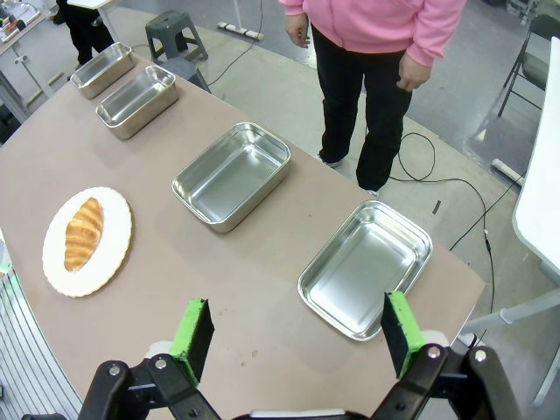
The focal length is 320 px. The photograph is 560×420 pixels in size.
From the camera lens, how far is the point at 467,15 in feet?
7.810

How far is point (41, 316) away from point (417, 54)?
101.7 centimetres

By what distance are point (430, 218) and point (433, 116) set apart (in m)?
0.730

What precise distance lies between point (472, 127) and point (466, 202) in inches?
23.31

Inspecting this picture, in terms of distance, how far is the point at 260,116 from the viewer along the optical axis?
188.2cm

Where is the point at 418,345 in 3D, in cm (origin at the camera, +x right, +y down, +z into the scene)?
(4.7, 4.4, 9.4)

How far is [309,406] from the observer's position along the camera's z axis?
0.385 metres

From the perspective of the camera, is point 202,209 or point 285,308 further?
point 202,209

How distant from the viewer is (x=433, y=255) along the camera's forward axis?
0.466m

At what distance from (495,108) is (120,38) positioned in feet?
11.089

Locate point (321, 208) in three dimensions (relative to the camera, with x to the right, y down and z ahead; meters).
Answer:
(0.068, -0.013, 0.520)

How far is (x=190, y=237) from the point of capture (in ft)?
1.697

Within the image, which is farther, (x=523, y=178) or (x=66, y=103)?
(x=523, y=178)

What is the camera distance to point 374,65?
2.730ft

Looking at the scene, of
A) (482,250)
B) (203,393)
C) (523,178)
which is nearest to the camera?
(203,393)

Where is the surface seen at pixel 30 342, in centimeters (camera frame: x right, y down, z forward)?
(-63.2, 31.9, 57.0)

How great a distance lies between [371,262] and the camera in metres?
0.472

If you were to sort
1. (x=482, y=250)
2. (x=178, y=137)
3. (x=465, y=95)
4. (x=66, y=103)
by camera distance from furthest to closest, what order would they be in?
(x=465, y=95)
(x=482, y=250)
(x=66, y=103)
(x=178, y=137)

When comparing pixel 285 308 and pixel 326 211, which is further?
pixel 326 211

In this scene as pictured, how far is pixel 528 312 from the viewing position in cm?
66.9

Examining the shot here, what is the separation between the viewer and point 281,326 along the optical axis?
1.448ft

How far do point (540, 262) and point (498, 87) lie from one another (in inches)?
55.15

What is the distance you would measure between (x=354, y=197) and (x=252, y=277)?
0.215m
